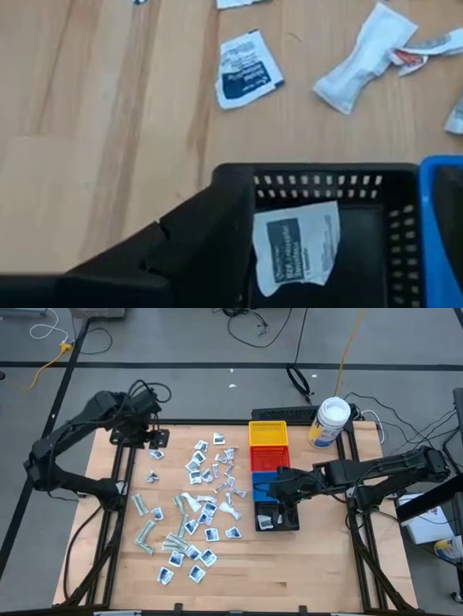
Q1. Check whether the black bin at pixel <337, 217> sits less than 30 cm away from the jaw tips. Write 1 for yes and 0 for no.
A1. 1

